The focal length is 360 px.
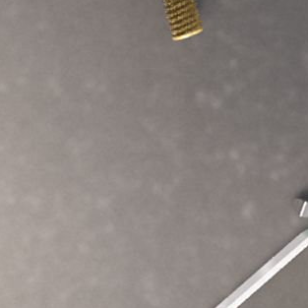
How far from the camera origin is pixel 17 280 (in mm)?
154

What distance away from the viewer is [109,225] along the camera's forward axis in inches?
6.28

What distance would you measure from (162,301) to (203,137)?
0.288 feet

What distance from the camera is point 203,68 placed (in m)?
0.150

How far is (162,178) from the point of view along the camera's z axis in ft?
0.525

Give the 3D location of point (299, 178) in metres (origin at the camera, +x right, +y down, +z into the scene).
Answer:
(0.074, 0.013, 0.185)

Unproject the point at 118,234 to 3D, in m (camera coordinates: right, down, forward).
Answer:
(-0.016, 0.037, 0.162)

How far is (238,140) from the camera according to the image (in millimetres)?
166

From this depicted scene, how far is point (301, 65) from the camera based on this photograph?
0.164 meters

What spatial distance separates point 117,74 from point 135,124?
2.2 cm

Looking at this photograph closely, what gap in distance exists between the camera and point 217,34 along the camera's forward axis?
0.484 feet

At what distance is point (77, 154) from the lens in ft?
0.475

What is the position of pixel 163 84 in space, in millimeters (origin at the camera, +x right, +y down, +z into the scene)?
(4, -28, 147)

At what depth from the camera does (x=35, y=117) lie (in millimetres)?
135
